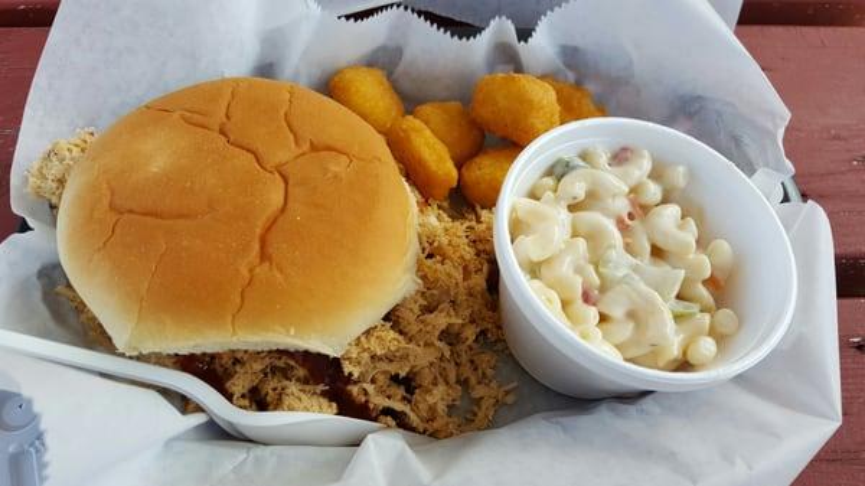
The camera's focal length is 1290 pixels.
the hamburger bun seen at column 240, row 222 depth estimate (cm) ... 36.5
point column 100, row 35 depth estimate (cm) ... 42.4
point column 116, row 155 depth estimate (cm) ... 38.1
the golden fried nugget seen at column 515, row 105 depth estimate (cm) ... 42.6
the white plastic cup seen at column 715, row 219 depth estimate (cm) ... 40.8
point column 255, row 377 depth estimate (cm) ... 38.2
